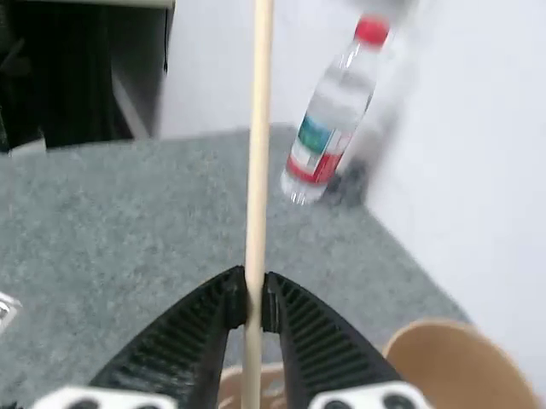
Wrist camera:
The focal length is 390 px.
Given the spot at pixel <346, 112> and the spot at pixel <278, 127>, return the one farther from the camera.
The spot at pixel <278, 127>
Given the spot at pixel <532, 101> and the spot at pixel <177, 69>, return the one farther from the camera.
The spot at pixel <177, 69>
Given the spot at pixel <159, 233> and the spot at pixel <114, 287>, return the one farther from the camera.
The spot at pixel <159, 233>
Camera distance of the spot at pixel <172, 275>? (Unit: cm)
39 centimetres
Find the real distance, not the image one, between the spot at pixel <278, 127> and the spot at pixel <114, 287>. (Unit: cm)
36 centimetres
